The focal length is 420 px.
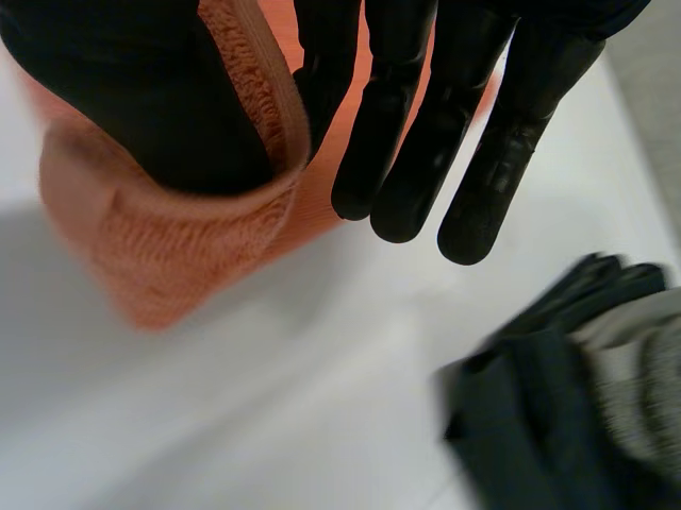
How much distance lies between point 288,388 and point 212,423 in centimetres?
4.0

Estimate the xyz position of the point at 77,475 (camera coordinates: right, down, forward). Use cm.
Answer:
(-10.0, 8.6, 16.0)

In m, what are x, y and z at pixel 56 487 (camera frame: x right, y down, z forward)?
(-0.105, 0.089, 0.156)

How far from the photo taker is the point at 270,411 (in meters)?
0.202

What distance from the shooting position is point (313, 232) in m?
0.235

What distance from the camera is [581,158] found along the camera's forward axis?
1.424ft

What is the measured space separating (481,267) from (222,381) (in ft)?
0.665

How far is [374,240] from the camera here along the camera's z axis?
10.16 inches

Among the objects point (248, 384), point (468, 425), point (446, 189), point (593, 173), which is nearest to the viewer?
point (248, 384)

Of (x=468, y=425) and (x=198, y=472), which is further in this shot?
(x=468, y=425)

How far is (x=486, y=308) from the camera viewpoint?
11.91 inches

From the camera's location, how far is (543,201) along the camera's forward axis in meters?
0.375

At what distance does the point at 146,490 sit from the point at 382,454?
121 mm

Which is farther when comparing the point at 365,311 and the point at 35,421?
the point at 365,311

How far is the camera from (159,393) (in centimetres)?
17.8

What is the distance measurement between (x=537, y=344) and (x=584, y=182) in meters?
0.249

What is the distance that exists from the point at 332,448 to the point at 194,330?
9.4 centimetres

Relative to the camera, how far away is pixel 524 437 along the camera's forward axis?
9.63 inches

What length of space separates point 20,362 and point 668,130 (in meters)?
0.723

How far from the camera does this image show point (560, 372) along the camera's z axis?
25.7cm

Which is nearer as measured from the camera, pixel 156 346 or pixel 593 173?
pixel 156 346

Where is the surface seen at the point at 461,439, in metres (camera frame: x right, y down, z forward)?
(0.074, 0.112, 0.248)

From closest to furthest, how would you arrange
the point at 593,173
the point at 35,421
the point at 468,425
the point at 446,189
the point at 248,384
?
1. the point at 35,421
2. the point at 248,384
3. the point at 468,425
4. the point at 446,189
5. the point at 593,173
